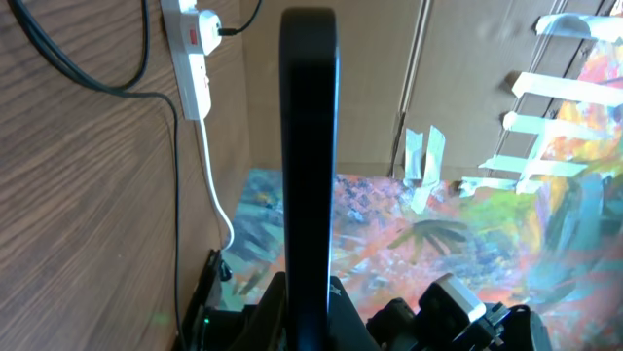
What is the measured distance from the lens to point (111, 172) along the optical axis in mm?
307

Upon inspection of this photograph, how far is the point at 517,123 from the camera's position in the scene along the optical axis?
0.885 m

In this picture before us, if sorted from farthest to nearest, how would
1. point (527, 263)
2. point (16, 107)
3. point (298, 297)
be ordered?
point (527, 263), point (16, 107), point (298, 297)

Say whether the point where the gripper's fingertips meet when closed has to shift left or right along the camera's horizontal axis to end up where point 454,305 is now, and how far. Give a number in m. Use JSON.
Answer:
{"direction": "right", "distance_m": 0.120}

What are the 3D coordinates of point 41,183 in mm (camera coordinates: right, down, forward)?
(-198, 6, 229)

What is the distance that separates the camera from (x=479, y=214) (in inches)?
42.84

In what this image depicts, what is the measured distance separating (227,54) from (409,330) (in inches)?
23.82

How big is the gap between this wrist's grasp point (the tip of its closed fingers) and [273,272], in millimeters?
1274

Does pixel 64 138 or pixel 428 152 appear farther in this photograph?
pixel 428 152

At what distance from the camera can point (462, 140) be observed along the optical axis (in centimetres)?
92.8

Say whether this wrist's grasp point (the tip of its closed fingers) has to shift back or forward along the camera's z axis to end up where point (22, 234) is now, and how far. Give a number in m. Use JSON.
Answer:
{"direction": "forward", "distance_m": 0.121}

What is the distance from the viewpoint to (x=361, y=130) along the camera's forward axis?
92.5 centimetres

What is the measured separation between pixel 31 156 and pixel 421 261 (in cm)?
124.4

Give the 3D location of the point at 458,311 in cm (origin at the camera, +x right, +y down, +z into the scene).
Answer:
(12.2, 11.2, 26.0)

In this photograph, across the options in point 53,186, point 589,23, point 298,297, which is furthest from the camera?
point 589,23

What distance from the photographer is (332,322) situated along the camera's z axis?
0.064m

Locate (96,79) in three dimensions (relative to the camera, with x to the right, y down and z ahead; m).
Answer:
(-0.192, -0.086, 0.279)

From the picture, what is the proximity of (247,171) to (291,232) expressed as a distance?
2.878 ft

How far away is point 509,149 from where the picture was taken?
93.5 centimetres

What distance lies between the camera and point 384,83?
33.21 inches

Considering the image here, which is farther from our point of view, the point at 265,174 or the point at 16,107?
the point at 265,174

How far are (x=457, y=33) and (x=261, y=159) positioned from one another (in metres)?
0.628

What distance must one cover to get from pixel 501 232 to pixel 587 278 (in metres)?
0.470

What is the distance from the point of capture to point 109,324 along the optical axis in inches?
12.54

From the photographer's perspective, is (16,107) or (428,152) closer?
(16,107)

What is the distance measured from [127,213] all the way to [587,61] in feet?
3.425

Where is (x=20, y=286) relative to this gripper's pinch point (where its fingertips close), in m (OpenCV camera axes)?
(-0.202, 0.043, 0.123)
